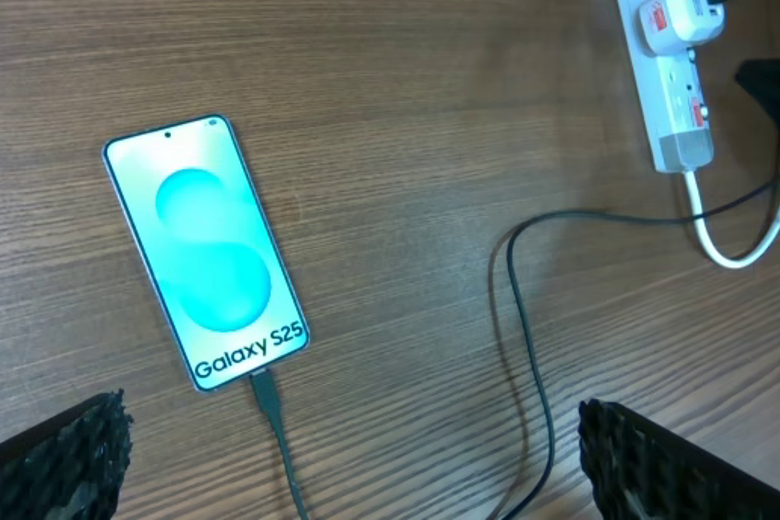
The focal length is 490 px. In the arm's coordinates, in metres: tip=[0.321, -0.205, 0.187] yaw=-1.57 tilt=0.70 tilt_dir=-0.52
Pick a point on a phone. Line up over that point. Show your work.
Phone: at (177, 167)
Where the gripper would land: (227, 352)
Error right in the picture ≈ -0.032 m
Error up in the picture ≈ 0.101 m
Picture right, in the arm's axes = (cos(yaw), sin(yaw)) = (cos(-1.57), sin(-1.57)) = (0.001, -1.000)
Picture up, in the arm's axes = (-sin(yaw), cos(yaw)) = (1.000, 0.001)
Move = error right · picture right + error up · picture up = -0.032 · (0.001, -1.000) + 0.101 · (1.000, 0.001) = (0.101, 0.032) m
Target = tip + move = (0.321, -0.205) + (0.101, 0.032) = (0.422, -0.173) m
Length of the move = √(0.101² + 0.032²) = 0.106 m
Lined up before moving (within 0.02 m)? 0.106 ≥ 0.02, so no
